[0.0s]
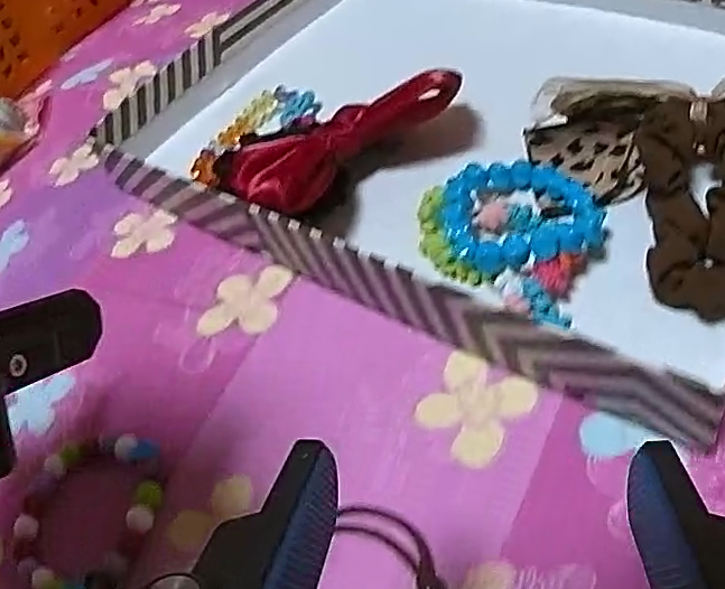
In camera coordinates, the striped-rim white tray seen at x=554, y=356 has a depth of 18.6 centimeters.
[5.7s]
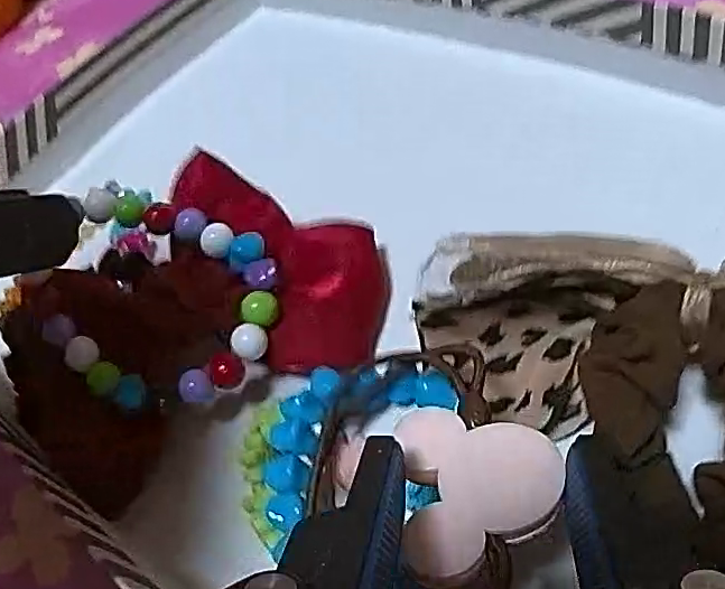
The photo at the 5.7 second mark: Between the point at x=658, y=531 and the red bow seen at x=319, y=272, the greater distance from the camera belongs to the red bow seen at x=319, y=272.
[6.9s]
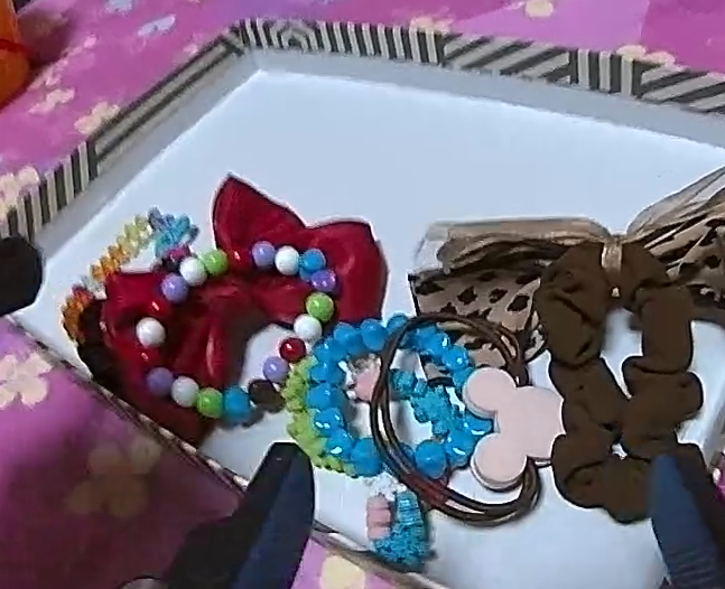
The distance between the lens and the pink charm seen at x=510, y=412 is 19.6 centimeters.
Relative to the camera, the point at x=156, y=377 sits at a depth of 22.6 centimeters.
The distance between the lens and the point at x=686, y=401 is 18.0 centimeters.
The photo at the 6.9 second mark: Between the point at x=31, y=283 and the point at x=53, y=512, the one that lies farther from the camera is the point at x=53, y=512.
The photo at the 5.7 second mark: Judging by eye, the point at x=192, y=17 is 31.8 centimeters from the camera.
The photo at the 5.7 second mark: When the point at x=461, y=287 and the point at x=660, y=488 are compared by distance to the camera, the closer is the point at x=660, y=488.
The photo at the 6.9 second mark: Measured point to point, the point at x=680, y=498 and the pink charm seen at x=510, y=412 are 10.1 centimeters apart.
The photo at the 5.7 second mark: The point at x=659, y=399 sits 12.9 centimeters from the camera.
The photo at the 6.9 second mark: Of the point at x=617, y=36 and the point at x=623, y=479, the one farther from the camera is the point at x=617, y=36.
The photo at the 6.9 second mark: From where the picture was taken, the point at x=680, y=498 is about 9.6 centimeters away.
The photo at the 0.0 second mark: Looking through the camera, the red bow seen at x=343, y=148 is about 28.2 centimeters away.
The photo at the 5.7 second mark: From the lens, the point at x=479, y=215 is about 21.0 centimeters away.
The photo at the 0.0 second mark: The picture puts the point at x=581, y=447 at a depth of 19.2 centimeters.
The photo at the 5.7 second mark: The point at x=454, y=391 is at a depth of 16.3 centimeters.
